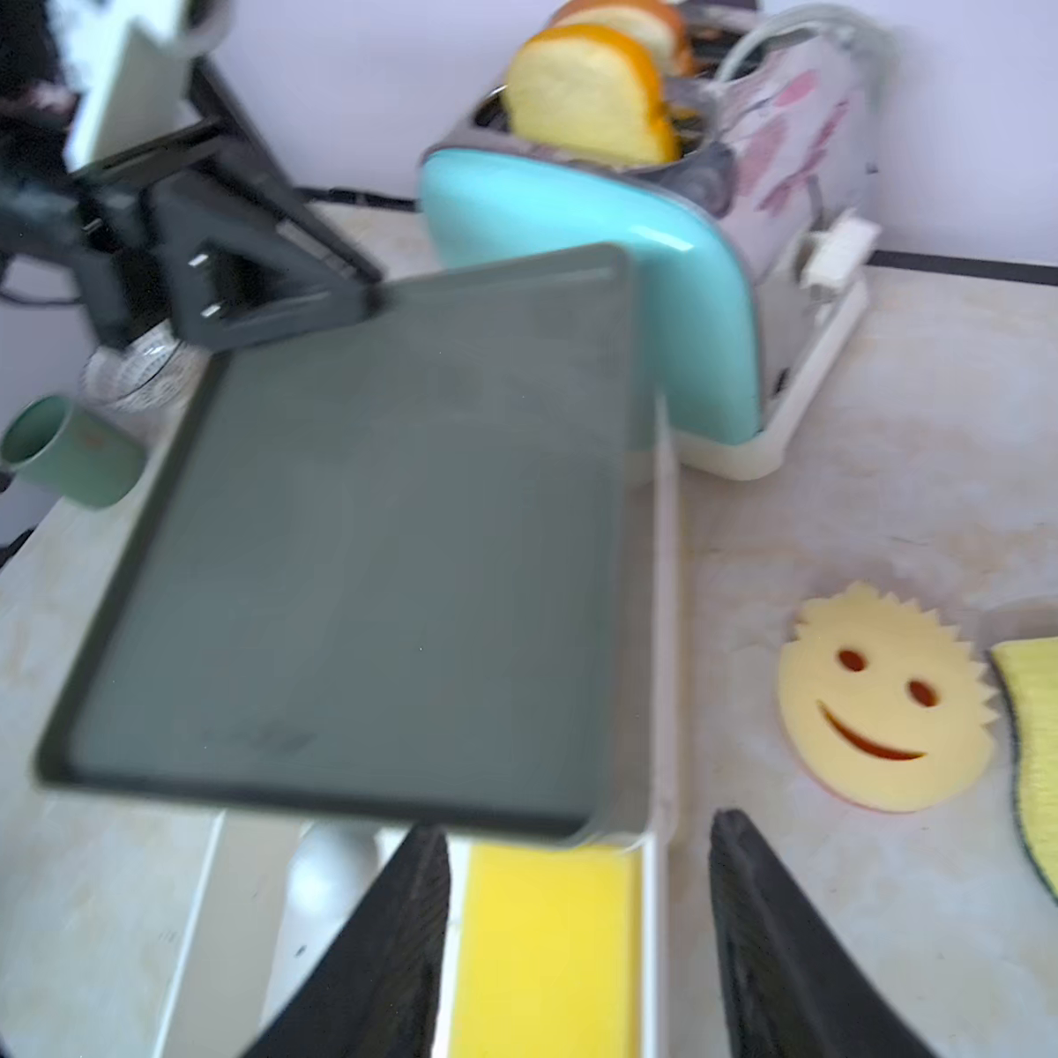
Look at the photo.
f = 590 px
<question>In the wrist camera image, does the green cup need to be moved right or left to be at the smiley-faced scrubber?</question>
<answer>right</answer>
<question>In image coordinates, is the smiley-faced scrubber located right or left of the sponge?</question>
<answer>right</answer>
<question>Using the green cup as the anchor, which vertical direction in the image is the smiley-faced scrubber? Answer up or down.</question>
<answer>down</answer>
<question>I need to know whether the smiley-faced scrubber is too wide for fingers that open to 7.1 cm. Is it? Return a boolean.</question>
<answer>true</answer>
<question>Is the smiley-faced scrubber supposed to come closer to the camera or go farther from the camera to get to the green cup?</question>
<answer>farther</answer>
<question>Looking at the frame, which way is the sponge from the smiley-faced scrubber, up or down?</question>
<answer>down</answer>
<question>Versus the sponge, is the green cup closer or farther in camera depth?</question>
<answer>farther</answer>
